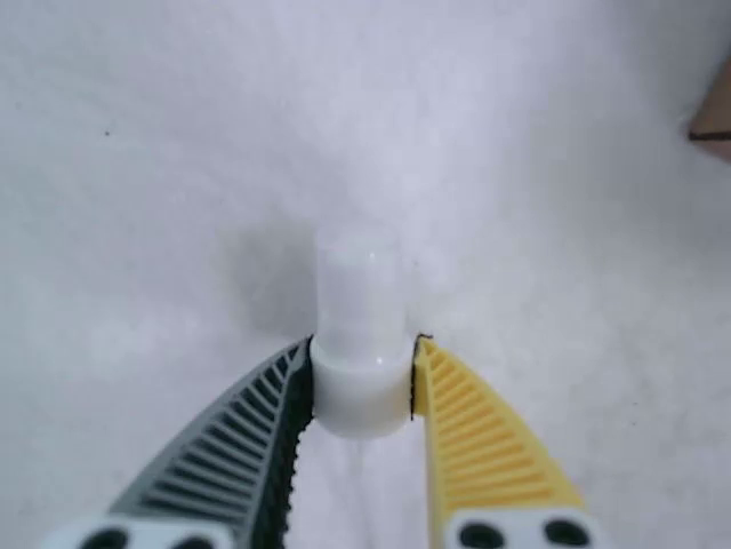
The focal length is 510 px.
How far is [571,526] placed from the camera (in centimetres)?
7.6

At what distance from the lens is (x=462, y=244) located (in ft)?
0.42

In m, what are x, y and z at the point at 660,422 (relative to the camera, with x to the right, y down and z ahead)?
(0.081, 0.040, 0.142)

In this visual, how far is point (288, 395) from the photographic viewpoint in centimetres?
10.4

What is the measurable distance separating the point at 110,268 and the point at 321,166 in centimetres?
5.6

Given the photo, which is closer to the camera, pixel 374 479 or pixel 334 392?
pixel 334 392

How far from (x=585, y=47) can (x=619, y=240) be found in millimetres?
48

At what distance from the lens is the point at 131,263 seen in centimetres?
12.4

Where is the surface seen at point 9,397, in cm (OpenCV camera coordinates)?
(-8.9, 3.0, 12.8)

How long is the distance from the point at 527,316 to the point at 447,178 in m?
0.04

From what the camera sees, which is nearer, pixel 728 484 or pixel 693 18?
pixel 693 18

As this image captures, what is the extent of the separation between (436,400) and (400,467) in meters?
0.04

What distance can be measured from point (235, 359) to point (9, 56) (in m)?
0.09

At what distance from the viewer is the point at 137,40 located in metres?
0.12

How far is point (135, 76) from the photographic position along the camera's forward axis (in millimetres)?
116

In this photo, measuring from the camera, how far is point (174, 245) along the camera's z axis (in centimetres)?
12.4

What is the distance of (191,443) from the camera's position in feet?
0.30

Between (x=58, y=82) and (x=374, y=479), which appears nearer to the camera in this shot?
(x=58, y=82)

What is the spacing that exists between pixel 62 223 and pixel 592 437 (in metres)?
0.15

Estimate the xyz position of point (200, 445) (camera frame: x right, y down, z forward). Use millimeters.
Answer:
(-30, 30, 92)

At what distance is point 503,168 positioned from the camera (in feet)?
0.41
